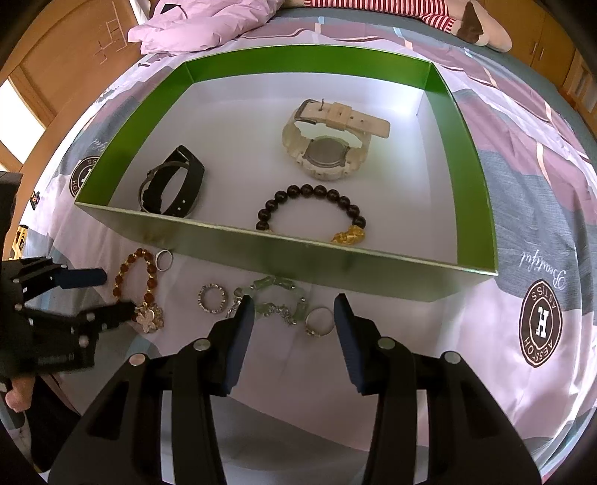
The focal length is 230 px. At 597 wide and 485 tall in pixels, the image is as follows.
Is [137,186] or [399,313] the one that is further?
[137,186]

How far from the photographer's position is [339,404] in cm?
11.4

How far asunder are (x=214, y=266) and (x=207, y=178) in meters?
0.09

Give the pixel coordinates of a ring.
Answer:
(319, 323)

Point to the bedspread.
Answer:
(522, 209)

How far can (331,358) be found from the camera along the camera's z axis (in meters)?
0.13

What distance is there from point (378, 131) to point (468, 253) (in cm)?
8.7

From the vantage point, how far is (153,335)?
0.468 ft

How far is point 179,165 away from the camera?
18.3 cm

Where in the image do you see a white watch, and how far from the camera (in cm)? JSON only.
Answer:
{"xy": [328, 141], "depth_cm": 16.8}

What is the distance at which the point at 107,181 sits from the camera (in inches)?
5.71

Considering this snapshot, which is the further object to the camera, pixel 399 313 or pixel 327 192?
pixel 327 192

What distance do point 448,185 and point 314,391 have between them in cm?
15.8

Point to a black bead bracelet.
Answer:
[313, 209]

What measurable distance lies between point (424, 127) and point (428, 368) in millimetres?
205

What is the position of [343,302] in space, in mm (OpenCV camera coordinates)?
(23, 29, 107)

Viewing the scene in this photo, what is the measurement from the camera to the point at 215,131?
21.5 centimetres

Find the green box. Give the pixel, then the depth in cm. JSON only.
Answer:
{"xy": [283, 257], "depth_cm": 10.3}

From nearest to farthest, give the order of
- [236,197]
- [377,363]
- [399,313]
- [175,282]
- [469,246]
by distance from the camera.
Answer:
1. [377,363]
2. [469,246]
3. [399,313]
4. [175,282]
5. [236,197]

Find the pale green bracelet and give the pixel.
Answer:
(275, 298)

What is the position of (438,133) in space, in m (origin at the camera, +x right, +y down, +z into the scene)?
(0.114, -0.087, 0.141)

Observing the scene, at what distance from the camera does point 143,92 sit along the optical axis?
0.29 m

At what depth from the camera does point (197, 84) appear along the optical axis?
211 mm
